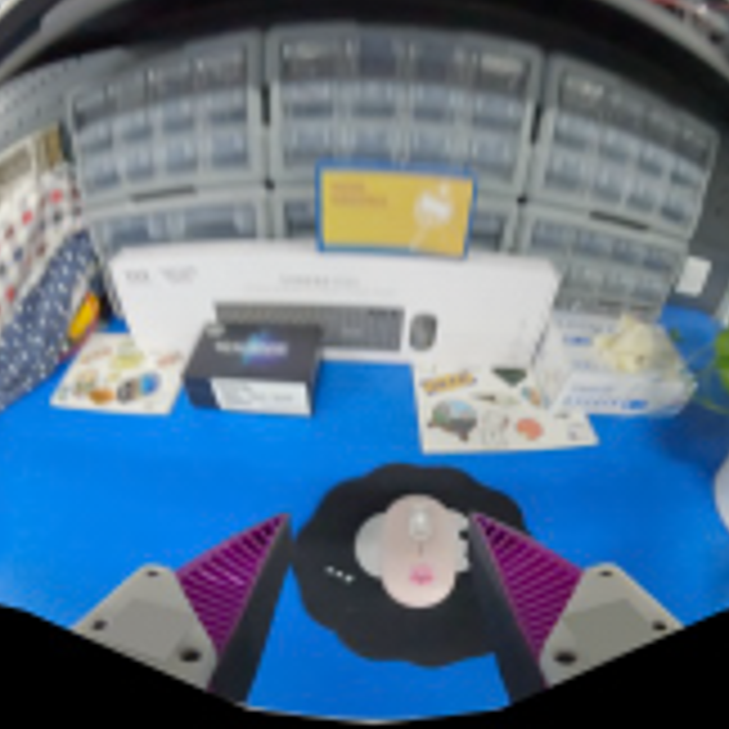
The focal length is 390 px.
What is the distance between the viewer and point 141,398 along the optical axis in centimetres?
43.4

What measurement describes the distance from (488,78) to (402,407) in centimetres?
37.6

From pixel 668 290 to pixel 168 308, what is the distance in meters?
0.706

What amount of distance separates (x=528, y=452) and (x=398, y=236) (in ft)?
0.866

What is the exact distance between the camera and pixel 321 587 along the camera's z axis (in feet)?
0.928

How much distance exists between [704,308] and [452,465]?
76.6cm

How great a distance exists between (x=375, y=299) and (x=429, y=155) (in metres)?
0.173

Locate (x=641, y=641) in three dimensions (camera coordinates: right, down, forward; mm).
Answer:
(61, 62, 52)

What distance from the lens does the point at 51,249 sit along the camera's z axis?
0.424 m

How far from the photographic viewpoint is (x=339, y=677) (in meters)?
0.226

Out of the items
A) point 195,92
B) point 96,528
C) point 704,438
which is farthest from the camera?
point 704,438

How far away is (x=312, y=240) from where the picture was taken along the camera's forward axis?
0.443 metres

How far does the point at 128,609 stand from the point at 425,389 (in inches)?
16.14

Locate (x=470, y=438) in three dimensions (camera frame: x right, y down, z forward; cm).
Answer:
(11.2, 7.9, 40.4)

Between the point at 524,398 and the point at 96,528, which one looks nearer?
the point at 96,528

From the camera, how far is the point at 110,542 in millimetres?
291

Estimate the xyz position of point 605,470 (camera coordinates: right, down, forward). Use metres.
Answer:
(0.267, 0.117, 0.367)

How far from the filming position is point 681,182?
1.122 feet

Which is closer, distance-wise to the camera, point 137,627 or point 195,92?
point 137,627

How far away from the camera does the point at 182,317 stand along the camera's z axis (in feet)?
1.497

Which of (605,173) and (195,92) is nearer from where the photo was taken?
(195,92)

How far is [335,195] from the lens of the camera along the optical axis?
35.2cm

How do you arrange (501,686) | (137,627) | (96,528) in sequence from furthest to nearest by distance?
1. (96,528)
2. (501,686)
3. (137,627)
